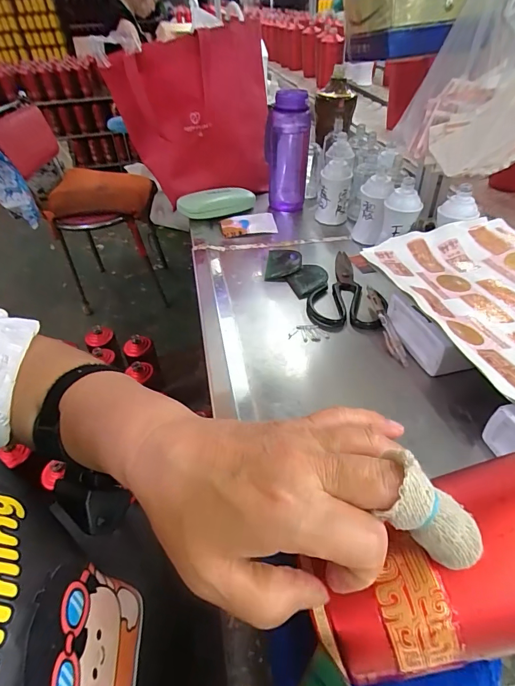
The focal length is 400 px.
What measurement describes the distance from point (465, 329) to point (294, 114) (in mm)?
460

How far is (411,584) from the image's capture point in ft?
0.60

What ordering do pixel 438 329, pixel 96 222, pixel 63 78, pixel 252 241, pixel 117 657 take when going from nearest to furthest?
pixel 117 657
pixel 438 329
pixel 252 241
pixel 96 222
pixel 63 78

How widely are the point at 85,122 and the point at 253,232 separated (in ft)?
6.79

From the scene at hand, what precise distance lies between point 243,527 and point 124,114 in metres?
0.81

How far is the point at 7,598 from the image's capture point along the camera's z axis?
0.595ft

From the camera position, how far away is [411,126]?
0.51 meters

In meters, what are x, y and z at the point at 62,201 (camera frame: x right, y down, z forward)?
(-0.669, -0.486, 1.359)

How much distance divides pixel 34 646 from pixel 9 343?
0.643 ft

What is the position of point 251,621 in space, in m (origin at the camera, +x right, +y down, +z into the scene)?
(-0.003, 0.119, 0.168)

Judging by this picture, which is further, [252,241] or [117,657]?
[252,241]

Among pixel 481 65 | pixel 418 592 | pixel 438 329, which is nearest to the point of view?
pixel 418 592

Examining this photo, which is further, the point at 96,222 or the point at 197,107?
the point at 96,222

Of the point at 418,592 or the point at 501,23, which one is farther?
the point at 501,23

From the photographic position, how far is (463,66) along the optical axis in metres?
0.47

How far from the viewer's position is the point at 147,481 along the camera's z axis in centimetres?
19.1

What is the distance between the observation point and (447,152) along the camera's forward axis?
1.686ft

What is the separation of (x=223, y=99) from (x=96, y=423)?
67.8 cm

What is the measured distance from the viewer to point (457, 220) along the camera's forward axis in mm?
557

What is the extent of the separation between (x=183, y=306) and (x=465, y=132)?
1.29 m

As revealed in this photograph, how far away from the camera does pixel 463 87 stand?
1.567 ft

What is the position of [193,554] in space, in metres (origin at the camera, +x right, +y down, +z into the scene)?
(-0.028, 0.092, 0.171)

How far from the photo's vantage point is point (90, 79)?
227.1 centimetres
